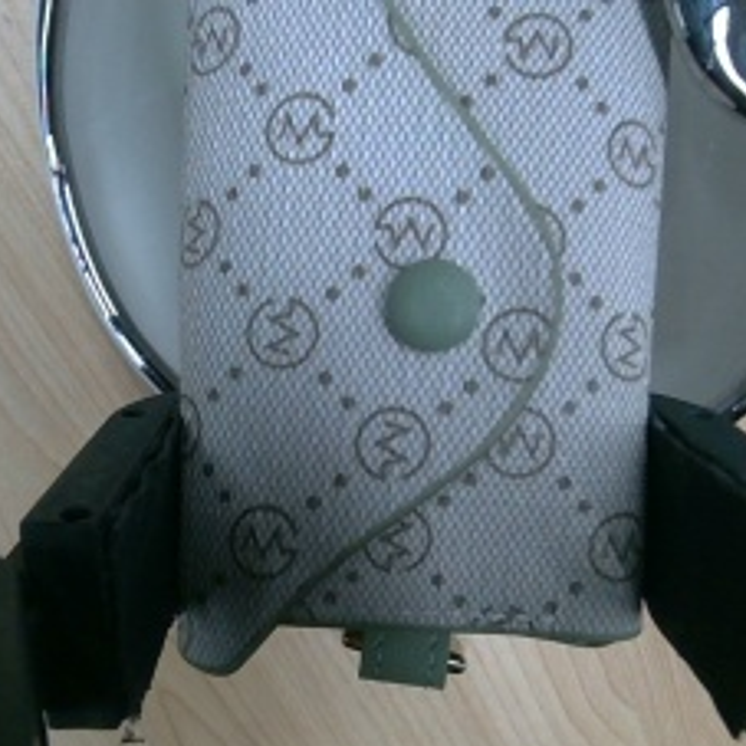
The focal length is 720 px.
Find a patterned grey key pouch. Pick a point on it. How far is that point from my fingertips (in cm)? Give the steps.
Where the fingertips would meet: at (400, 435), depth ≈ 11.2 cm
Patterned grey key pouch: at (425, 136), depth ≈ 8.0 cm
Forward = object depth - fingertip depth = 8.0 - 11.2 = -3.2 cm
Right of the fingertips ≈ 0.0 cm
Down from the fingertips ≈ -3.5 cm
Straight-line distance = sqrt(forward^2 + right^2 + down^2) = sqrt((-3.2)^2 + 0.0^2 + (-3.5)^2) = 4.7 cm
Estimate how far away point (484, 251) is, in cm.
8.1
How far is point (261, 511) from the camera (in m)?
0.085
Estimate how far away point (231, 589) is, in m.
0.087
